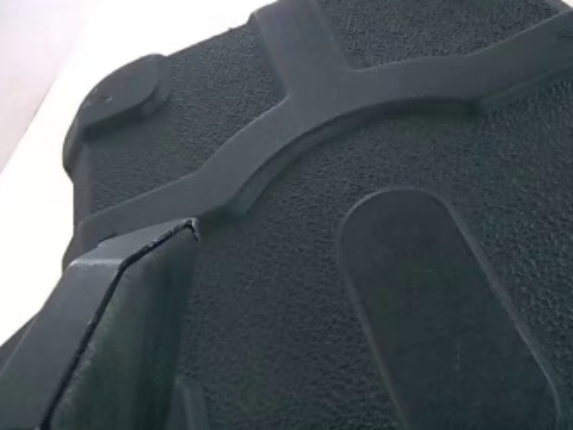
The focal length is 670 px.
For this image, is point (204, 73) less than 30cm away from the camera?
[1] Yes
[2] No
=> [1] Yes
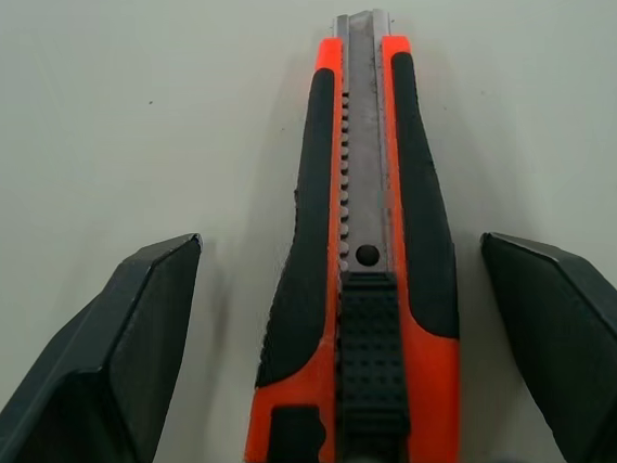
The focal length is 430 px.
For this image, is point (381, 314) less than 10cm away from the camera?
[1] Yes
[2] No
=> [1] Yes
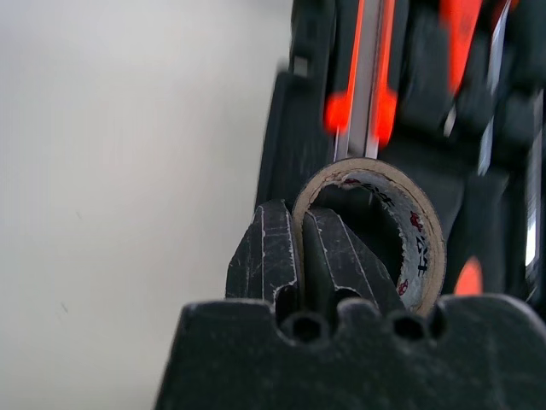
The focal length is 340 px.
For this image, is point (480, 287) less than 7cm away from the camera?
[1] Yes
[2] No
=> [2] No
